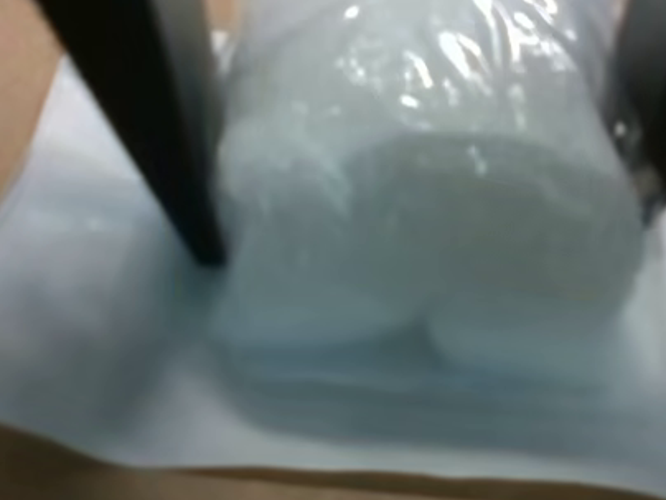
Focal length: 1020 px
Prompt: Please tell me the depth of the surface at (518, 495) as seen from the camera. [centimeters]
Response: The surface at (518, 495) is at a depth of 9.4 centimetres.

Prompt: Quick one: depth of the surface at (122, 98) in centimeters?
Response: From where the picture was taken, the surface at (122, 98) is about 8.7 centimetres away.

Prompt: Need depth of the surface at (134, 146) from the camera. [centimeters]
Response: In this image, the depth of the surface at (134, 146) is roughly 9.1 centimetres.

